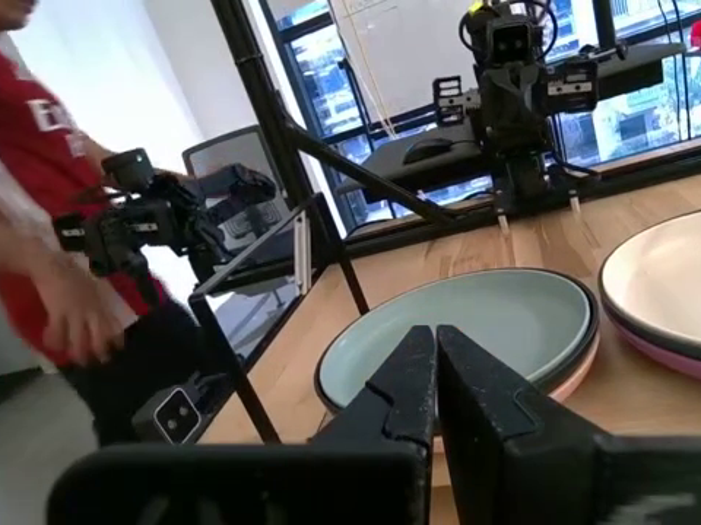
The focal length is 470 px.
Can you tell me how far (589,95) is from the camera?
0.518 metres

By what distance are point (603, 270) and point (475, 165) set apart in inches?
28.85

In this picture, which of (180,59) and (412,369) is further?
(180,59)

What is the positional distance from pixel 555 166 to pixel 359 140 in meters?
2.952

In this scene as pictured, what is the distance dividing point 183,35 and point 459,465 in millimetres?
3805

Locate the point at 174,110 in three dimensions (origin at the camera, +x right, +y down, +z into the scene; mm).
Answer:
(-1210, -1061, 3406)

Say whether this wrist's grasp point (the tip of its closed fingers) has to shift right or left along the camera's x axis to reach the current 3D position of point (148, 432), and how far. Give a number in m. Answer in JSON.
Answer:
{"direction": "left", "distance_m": 0.197}

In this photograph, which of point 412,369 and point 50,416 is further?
point 50,416

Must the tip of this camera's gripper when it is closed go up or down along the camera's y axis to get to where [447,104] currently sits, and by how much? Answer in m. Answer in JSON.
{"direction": "up", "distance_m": 0.208}

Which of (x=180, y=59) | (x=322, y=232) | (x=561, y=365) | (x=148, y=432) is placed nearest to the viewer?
(x=561, y=365)

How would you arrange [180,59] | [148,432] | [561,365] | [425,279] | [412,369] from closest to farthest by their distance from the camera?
[412,369]
[561,365]
[148,432]
[425,279]
[180,59]

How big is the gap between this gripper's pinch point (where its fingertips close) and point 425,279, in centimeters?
52.8

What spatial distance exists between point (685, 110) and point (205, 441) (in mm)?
3289

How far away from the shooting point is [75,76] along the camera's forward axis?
109.18 inches

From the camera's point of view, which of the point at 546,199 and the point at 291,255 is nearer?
the point at 546,199

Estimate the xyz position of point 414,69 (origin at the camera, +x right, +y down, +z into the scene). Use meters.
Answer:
(0.421, -1.258, 3.062)

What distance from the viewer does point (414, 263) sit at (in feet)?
2.289

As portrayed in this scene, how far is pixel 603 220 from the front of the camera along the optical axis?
0.601 meters

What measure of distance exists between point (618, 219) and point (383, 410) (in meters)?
0.626

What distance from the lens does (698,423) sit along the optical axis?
0.223m

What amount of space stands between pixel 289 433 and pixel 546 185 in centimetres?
52.4

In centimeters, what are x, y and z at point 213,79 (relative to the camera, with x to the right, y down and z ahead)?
(-94.1, -127.9, 339.9)

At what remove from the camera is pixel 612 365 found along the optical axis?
0.933 feet

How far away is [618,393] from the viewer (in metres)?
0.262

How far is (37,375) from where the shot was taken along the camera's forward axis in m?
3.356

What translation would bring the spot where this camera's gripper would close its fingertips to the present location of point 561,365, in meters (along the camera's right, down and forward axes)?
(0.098, 0.038, 0.147)

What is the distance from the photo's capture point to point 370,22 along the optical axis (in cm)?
303.1
